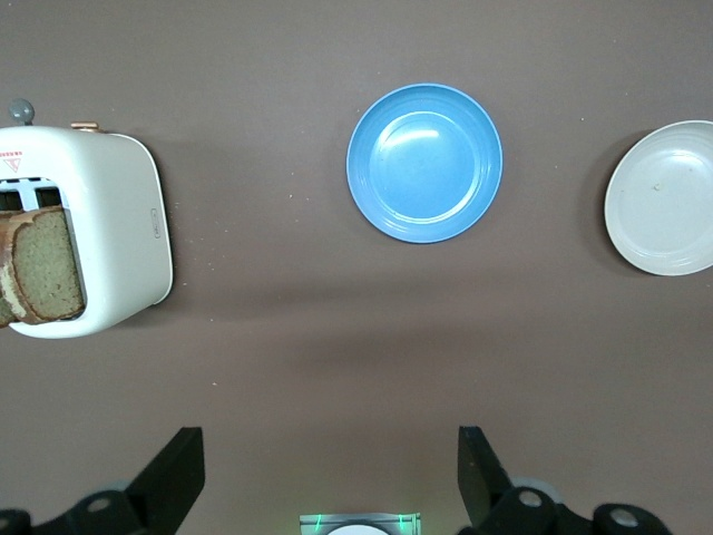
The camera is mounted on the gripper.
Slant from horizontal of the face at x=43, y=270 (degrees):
89
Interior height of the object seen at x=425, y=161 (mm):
14
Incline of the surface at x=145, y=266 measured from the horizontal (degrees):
90
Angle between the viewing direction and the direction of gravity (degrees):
12
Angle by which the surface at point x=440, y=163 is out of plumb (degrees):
89
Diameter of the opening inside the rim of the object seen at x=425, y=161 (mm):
185
